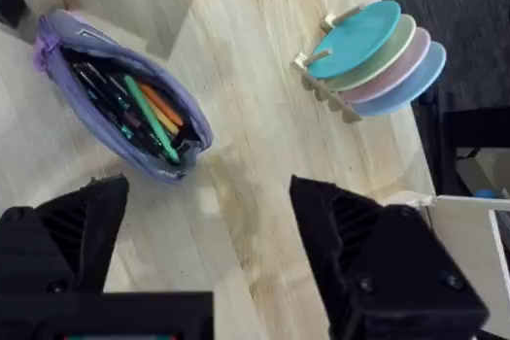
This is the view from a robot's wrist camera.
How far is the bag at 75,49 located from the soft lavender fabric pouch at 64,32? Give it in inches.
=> Roughly 0.7 inches in a straight line.
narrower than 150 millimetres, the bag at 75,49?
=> yes
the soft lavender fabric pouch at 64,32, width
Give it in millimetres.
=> I'd estimate 87 millimetres.
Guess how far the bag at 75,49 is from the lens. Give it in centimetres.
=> 33.6 centimetres from the camera.
